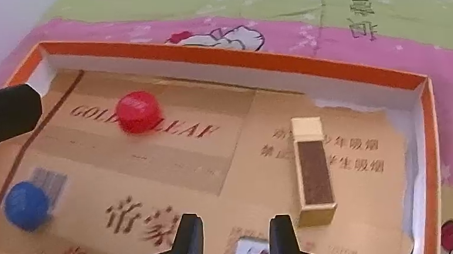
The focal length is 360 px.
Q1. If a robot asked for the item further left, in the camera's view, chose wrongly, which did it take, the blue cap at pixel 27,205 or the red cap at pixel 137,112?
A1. The red cap.

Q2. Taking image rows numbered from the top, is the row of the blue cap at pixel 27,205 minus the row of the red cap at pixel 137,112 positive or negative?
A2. Positive.

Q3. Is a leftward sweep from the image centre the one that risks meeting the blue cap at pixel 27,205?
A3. Yes.

